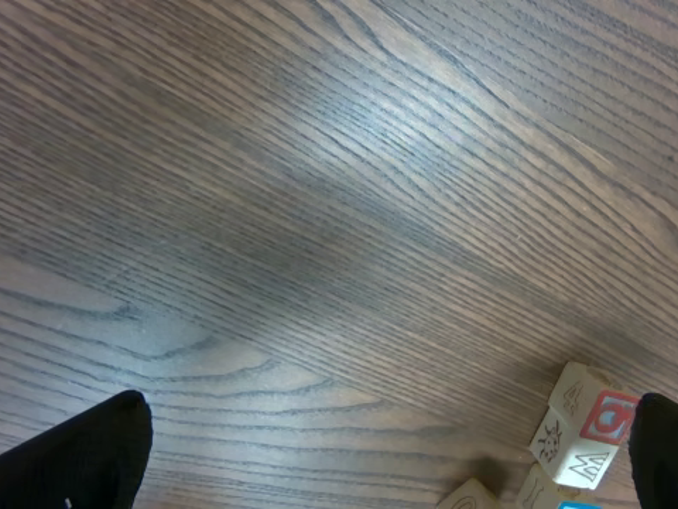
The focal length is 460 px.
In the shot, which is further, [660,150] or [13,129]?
[660,150]

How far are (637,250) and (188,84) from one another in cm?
23.8

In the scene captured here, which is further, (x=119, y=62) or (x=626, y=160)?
(x=626, y=160)

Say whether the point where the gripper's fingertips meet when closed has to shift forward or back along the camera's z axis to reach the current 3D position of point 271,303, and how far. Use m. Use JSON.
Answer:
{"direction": "forward", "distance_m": 0.125}

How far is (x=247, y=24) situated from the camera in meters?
0.186

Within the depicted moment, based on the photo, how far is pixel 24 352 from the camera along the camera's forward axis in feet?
0.700

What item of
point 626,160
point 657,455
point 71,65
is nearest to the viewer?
point 657,455

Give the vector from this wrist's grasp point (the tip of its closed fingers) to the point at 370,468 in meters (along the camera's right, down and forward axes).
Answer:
(0.010, 0.086, 0.161)

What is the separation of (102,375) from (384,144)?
16.7cm

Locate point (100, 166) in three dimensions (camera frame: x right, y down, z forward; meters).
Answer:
(-0.095, -0.036, 0.195)

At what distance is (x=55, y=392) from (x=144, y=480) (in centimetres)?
16.0

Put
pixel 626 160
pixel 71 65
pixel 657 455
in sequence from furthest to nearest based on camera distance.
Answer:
pixel 626 160 → pixel 71 65 → pixel 657 455

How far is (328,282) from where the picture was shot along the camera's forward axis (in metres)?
0.220

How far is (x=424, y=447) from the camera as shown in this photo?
256 millimetres

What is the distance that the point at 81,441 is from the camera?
0.076m

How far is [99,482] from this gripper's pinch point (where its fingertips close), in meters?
0.051

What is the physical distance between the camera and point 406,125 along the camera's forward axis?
0.204 m

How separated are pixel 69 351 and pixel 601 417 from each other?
260mm

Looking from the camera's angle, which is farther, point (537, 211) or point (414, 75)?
point (537, 211)

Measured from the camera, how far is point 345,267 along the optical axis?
0.720 feet

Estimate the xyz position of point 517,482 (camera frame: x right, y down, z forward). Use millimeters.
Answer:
(110, 140, 271)

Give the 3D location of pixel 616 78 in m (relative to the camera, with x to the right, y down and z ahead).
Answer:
(0.134, -0.085, 0.208)

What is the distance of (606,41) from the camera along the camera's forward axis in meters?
0.202

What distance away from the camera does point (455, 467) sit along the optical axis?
26.3 centimetres

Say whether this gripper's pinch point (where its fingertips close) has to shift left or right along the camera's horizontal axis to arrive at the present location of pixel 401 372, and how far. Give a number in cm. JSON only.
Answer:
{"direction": "right", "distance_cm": 2.5}

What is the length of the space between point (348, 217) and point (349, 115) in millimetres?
45

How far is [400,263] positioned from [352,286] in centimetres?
2.6
